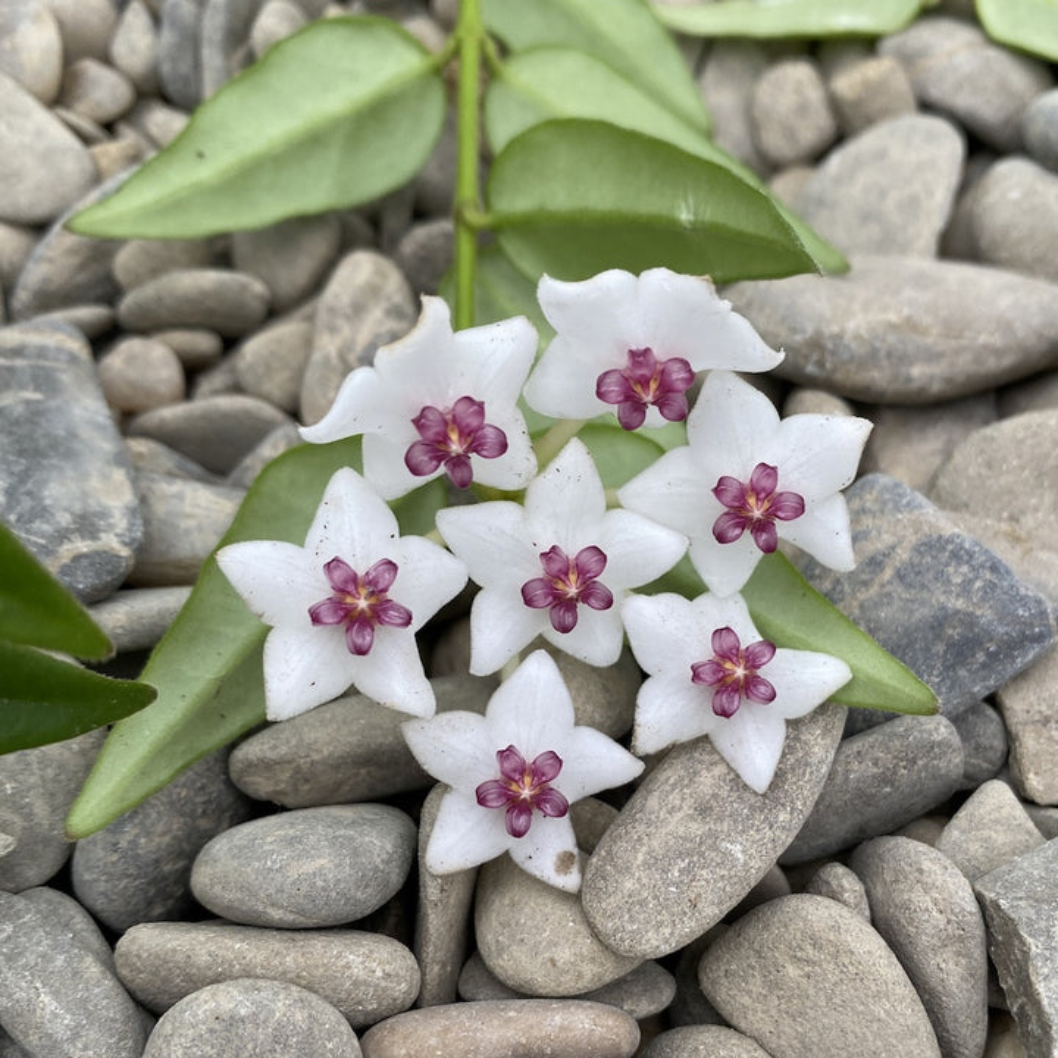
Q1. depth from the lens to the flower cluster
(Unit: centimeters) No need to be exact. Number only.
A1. 13

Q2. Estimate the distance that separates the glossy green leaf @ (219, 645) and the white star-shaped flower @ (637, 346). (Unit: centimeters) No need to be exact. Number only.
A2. 4

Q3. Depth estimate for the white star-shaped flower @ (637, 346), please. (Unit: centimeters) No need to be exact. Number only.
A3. 13

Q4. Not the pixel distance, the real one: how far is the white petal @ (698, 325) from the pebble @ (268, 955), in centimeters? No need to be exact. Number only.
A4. 5

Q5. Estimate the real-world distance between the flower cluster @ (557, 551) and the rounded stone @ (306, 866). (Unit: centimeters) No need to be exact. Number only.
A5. 3

